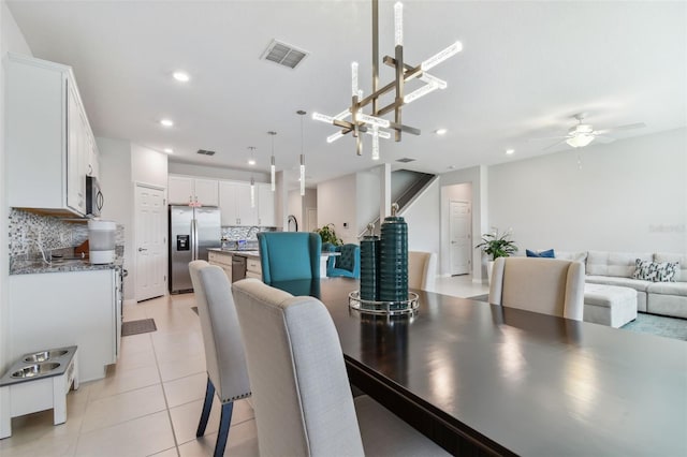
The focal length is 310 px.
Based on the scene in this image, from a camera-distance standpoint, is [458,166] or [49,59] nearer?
[49,59]

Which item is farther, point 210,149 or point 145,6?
point 210,149

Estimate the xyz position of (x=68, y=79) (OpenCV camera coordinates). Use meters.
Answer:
(-2.09, -1.13, 2.33)

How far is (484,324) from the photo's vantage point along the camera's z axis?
3.99 ft

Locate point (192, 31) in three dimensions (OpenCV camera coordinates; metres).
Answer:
(-1.15, -1.50, 2.35)

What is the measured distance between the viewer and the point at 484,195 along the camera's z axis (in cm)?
723

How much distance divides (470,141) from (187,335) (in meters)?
5.11

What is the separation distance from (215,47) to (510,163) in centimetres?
645

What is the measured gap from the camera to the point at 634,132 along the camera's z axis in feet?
16.2

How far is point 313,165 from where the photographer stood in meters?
6.88

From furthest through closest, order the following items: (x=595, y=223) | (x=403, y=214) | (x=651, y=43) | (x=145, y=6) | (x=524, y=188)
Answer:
(x=403, y=214) → (x=524, y=188) → (x=595, y=223) → (x=651, y=43) → (x=145, y=6)

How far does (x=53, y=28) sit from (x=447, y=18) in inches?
117

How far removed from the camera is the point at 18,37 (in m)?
2.35

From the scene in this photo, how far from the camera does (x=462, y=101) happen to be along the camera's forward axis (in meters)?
3.66

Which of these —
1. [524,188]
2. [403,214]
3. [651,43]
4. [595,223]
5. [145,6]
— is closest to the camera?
[145,6]

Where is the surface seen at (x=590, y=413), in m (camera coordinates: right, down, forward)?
(0.48, 0.36, 0.60)

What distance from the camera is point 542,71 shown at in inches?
117

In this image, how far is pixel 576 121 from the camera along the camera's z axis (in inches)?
170

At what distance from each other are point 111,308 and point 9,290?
592mm

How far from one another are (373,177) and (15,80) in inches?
260

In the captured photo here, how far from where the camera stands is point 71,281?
2287 mm

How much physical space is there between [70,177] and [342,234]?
6.08 metres

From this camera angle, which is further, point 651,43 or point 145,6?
point 651,43
